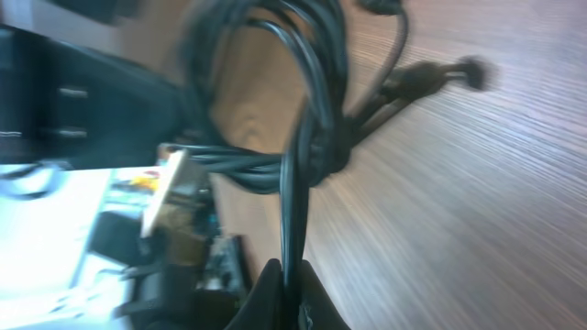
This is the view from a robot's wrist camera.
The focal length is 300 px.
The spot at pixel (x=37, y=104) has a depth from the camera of 144 mm.
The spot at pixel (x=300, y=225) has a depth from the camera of 88 mm.
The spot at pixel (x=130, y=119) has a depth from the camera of 142 mm.
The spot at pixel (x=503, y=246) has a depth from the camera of 197 mm.
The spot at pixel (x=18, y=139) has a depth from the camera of 146 mm.
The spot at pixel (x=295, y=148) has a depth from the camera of 95 mm.
